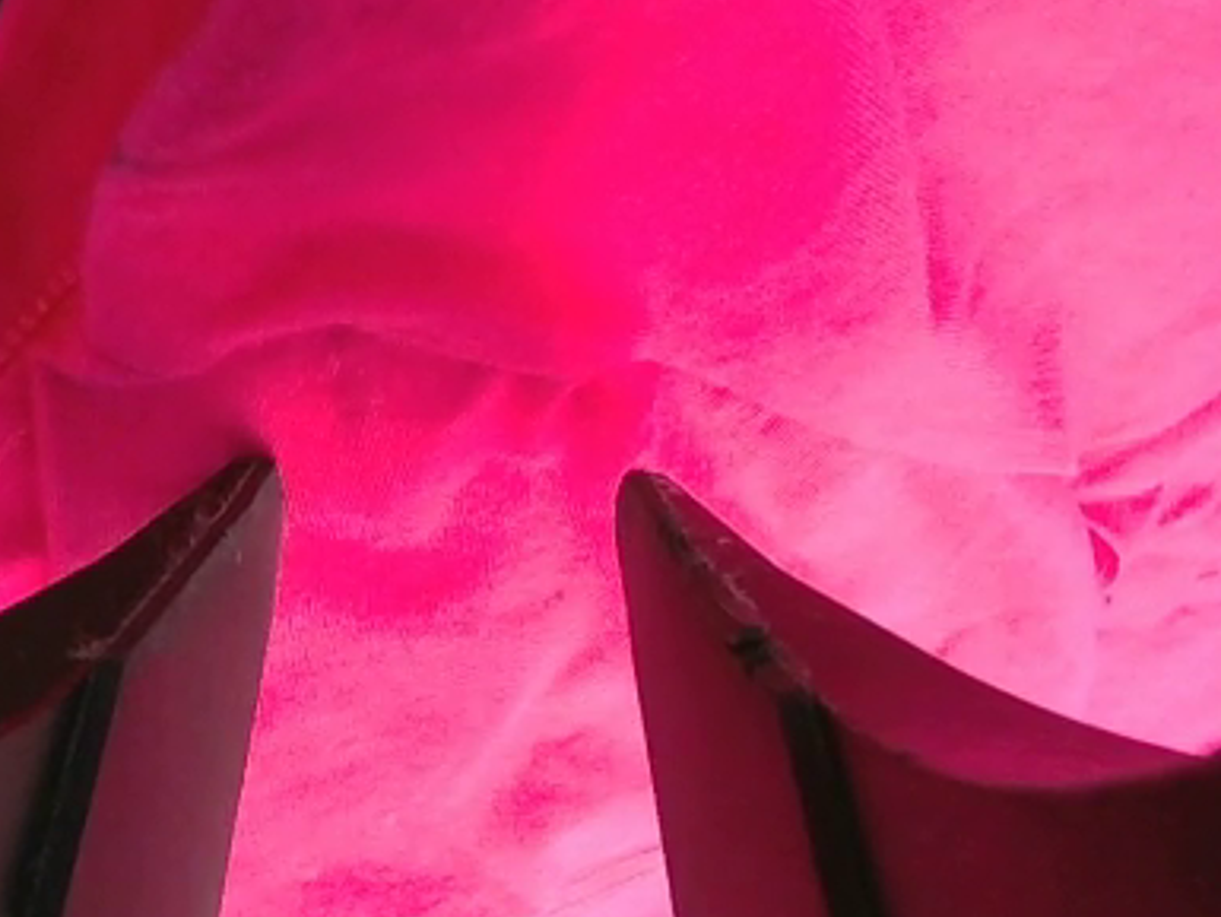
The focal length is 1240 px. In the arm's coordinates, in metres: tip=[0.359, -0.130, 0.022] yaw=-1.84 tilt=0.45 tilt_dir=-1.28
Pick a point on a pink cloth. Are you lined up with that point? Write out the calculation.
Pink cloth: at (816, 39)
Going straight down, the gripper lands at: (425, 465)
Error right in the image: about 0.048 m
Error up in the image: about 0.049 m
Image right, in the arm's axes = (cos(yaw), sin(yaw)) = (cos(-1.84), sin(-1.84)) = (-0.266, -0.964)
Image up, in the arm's axes = (-sin(yaw), cos(yaw)) = (0.964, -0.266)
Move = error right * image right + error up * image up = 0.048 * (-0.266, -0.964) + 0.049 * (0.964, -0.266) = (0.034, -0.059) m
Goal = tip + move = (0.359, -0.130) + (0.034, -0.059) = (0.393, -0.189) m
Length of the move = sqrt(0.034^2 + (-0.059)^2) = 0.068 m
Lined up (within 0.02 m)? 0.068 >= 0.02, so no
